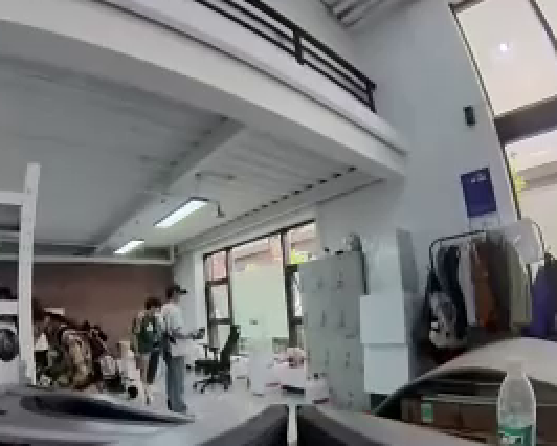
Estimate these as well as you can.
1 m — is pixel <509, 65> closer than that to the camera? (Y/N)
Answer:
N
2 m — is pixel <84, 24> closer than that to the camera? (Y/N)
Answer:
Y
7 m — is pixel <290, 13> closer than that to the camera? (Y/N)
Answer:
Y
7 m — is pixel <325, 65> closer than that to the camera? (Y/N)
Answer:
Y
